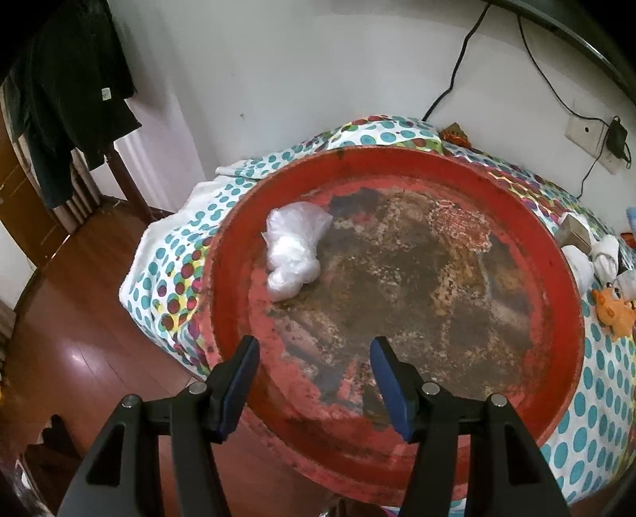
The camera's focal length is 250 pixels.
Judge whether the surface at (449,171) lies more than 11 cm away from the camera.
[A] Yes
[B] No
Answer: [A] Yes
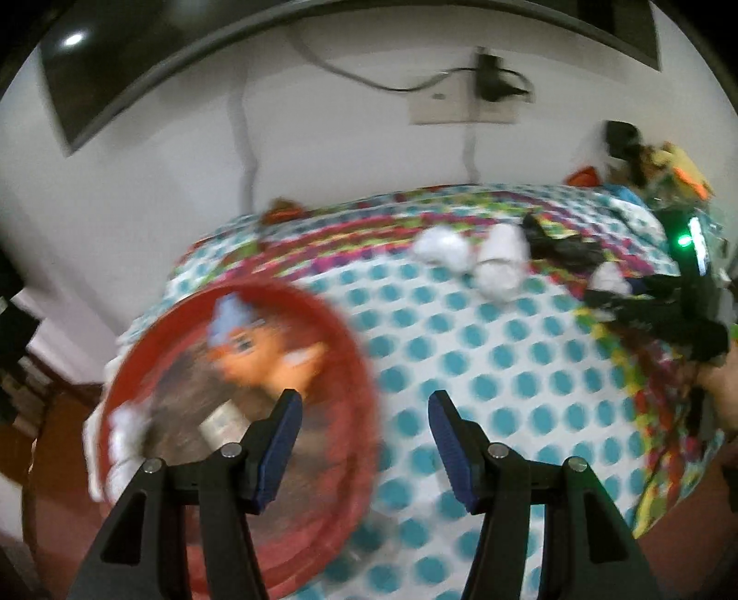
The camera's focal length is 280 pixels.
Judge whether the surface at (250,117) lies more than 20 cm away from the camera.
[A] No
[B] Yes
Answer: [B] Yes
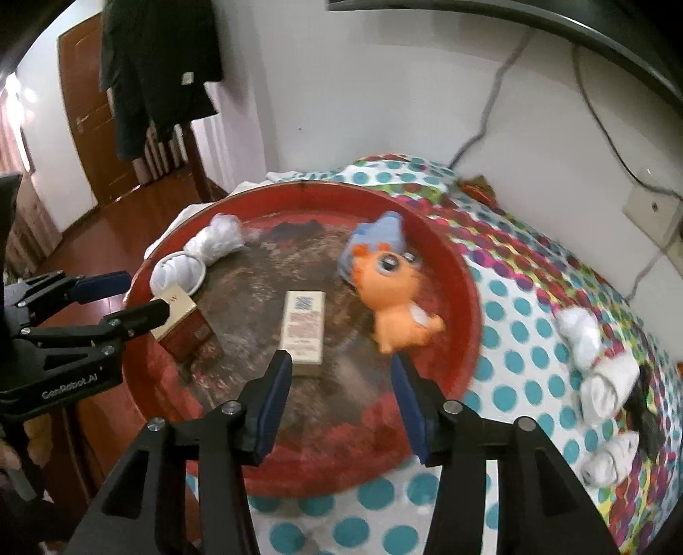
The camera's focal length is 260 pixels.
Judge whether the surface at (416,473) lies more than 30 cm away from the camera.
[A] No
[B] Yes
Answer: [A] No
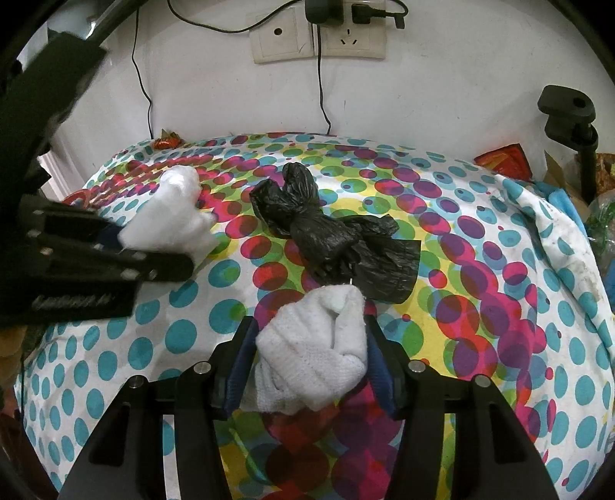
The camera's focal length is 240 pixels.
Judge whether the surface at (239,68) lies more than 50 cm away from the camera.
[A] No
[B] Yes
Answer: [A] No
